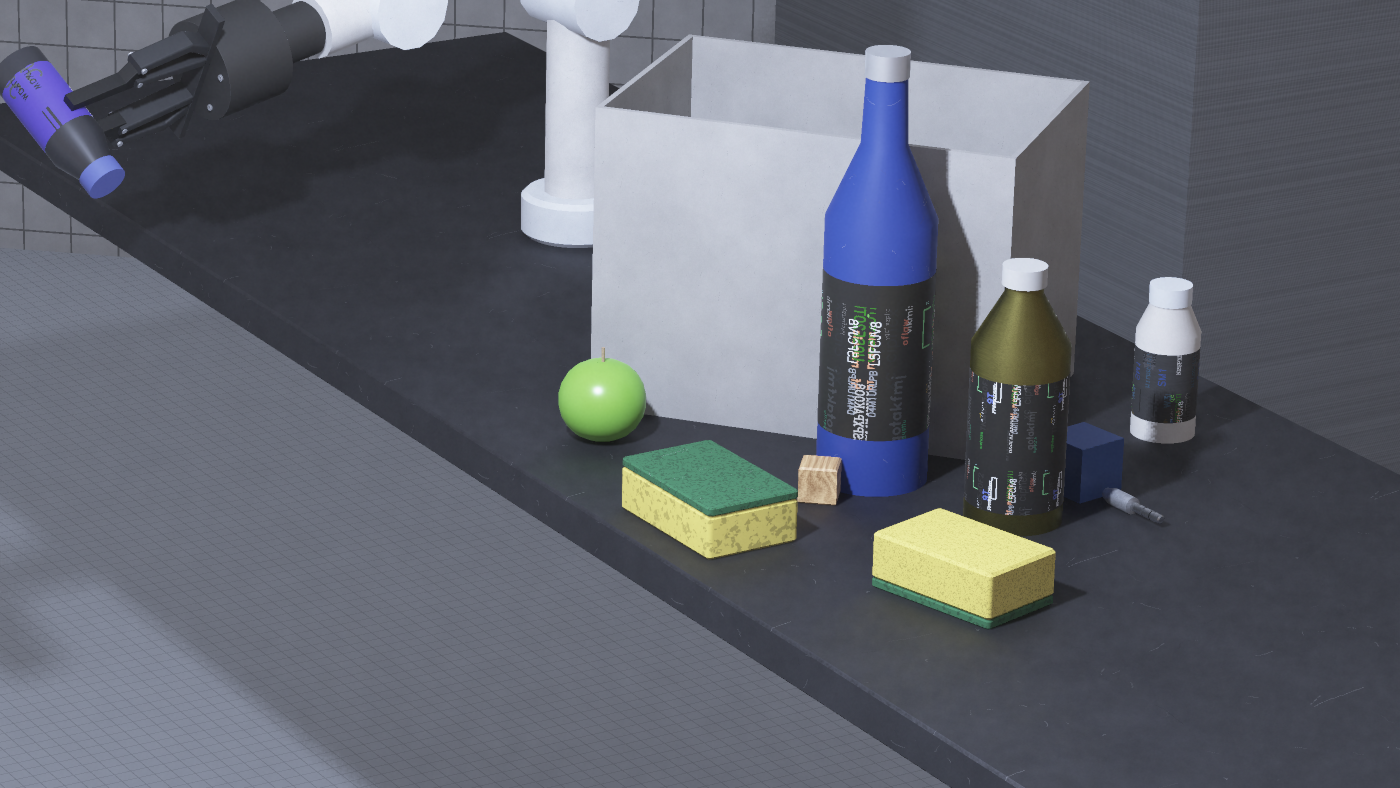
### Which one is more distant from the lens: the bottle at (1166,365) or the spot at (1107,53)?
the spot at (1107,53)

### Depth estimate for the block at (819,480), please. Use metres.
3.25m

### Depth of the sponge at (963,568) from the viewer (metres)?
3.06m

### Judging by depth only, is the spot at (1060,406) nearer to the viewer than the spot at (1143,290)? Reply YES or NO.
YES

### Looking at this photo, what's the depth of the spot at (74,597) (metres)?
4.87m

### Where along the depth axis is the spot at (881,196), counting from the camera (metres)?
3.21m

### The spot at (787,433) or the spot at (1381,348): which one is farther away from the camera?
the spot at (1381,348)

### Say how far the bottle at (1166,365) is from the spot at (881,196). Use metres.
0.28m

